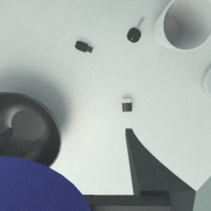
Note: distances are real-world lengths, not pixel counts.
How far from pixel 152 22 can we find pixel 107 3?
0.321ft

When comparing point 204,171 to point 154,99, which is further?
point 204,171

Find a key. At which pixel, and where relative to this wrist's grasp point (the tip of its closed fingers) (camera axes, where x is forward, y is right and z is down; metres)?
[135,32], offset (0.195, 0.096, -0.175)

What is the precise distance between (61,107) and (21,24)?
0.189m

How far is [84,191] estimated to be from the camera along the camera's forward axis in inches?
19.05

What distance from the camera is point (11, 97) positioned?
0.374m

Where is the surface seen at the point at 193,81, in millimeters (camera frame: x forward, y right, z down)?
(391, 200, -54)

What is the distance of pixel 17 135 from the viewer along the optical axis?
43.4cm

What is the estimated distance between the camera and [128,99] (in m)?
0.396

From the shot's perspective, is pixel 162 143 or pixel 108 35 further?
pixel 162 143

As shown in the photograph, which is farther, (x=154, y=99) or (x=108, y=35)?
(x=154, y=99)

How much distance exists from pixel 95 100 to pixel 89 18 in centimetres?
17.3

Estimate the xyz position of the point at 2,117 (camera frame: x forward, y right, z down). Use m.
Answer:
(0.413, -0.237, 0.028)

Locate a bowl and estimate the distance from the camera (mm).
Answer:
[25,123], 424 mm

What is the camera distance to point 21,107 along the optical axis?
410mm

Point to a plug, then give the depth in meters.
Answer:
(83, 46), 0.367 meters

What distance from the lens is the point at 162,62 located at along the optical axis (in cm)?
38.1

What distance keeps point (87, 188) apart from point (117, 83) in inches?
11.72

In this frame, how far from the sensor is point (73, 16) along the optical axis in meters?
0.358

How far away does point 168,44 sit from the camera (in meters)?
0.264
